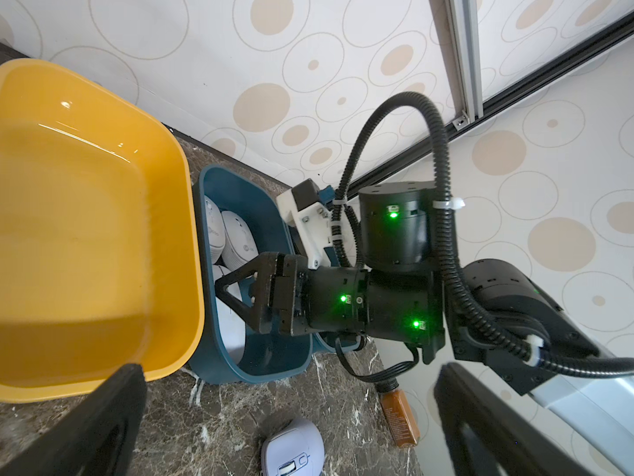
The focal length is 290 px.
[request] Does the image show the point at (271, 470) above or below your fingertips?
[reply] The point at (271, 470) appears below the fingertips in the image.
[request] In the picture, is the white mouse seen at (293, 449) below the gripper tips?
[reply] Yes.
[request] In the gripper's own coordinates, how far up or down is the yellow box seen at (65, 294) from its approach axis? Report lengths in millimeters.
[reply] It's 74mm down.
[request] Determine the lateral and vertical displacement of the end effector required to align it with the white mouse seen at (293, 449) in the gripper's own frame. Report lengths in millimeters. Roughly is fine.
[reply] Shift it 6mm to the right and 273mm down.
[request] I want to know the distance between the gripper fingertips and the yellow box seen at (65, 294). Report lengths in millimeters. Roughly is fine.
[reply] Close to 230mm.
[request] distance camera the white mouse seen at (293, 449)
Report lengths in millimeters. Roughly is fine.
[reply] Its depth is about 321mm.
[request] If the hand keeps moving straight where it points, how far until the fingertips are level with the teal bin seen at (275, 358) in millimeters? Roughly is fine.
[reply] 196mm from the fingertips.
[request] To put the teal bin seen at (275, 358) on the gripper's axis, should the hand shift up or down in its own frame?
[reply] Move down.
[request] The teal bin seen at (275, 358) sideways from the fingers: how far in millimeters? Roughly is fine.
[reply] Just about 16mm to the left.
